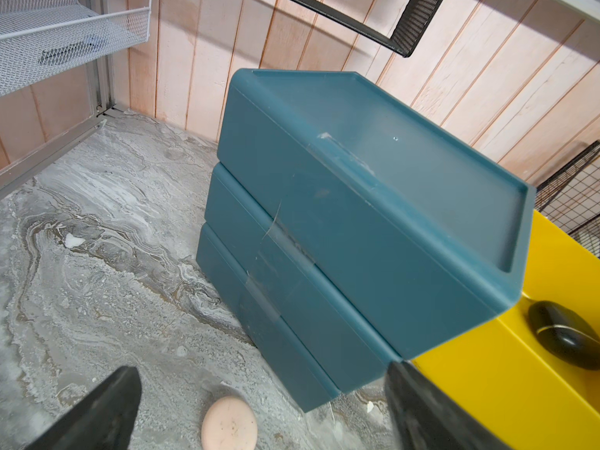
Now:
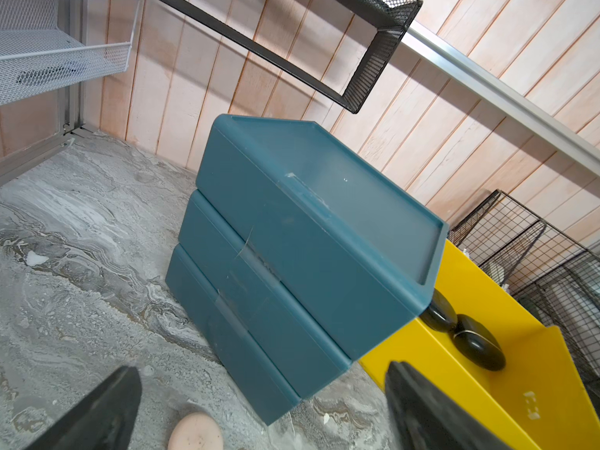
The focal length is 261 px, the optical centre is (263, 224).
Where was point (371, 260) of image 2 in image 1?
[433, 240]
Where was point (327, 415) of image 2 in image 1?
[370, 403]
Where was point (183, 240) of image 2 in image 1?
[209, 218]
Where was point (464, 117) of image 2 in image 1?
[556, 48]
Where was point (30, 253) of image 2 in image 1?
[68, 236]
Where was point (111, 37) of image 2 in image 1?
[131, 5]
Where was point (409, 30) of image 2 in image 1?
out of view
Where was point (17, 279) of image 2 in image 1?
[57, 261]
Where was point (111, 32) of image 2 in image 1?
[131, 0]
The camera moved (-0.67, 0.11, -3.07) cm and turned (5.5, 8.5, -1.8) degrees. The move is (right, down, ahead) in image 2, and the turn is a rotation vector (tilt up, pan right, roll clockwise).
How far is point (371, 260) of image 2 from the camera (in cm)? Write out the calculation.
Match in image 1: (433, 240)
Lens distortion: small
With the camera's turn undone = (433, 240) rotated by (-5.5, -8.5, 1.8) degrees = (383, 268)
Shift in x = 383 - 371 = 12 px
Pixels from centre = 383 - 263 = 120 px
Depth = (focal length * move right - pixels from centre * move ahead) / shift = (261 * (-0.67) - 120 * (-3.07)) / 12 = (-174.87 - (-368.4)) / 12 = 193.53 / 12 = 16.1 cm
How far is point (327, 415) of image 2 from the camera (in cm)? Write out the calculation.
Match in image 1: (370, 403)
Lens distortion: small, but non-square pixels can throw off triangulation
Depth ≈ 31.4 cm
